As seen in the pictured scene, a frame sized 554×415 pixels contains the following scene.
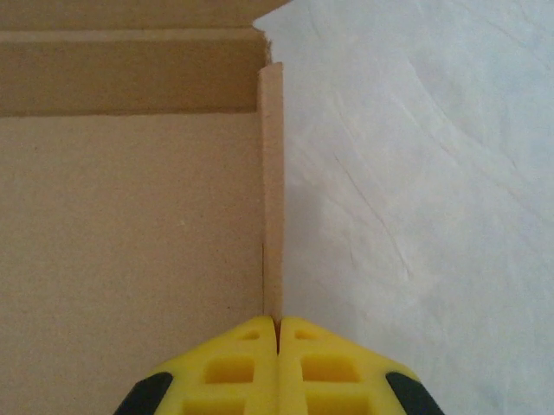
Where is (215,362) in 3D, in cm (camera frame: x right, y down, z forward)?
(-1.2, 3.2, 7.1)

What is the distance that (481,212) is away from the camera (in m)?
0.13

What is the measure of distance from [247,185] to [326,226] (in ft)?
0.11

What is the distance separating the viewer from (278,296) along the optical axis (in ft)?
0.30

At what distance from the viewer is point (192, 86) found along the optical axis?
11.9cm

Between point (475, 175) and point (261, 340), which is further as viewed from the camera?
point (475, 175)

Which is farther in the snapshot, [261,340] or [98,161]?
[98,161]

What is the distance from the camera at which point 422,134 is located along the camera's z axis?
12.9cm

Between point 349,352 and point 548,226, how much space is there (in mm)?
107

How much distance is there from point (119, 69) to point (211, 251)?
0.232 feet

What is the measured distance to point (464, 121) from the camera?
12.8 cm

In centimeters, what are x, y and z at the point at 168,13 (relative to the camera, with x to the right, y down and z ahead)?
(-2.8, -5.3, 9.1)

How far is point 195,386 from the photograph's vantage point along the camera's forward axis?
6.1cm

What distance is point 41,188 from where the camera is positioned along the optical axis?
13.5cm

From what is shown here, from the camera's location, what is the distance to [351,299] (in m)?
0.13

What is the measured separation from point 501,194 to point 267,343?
0.354 feet
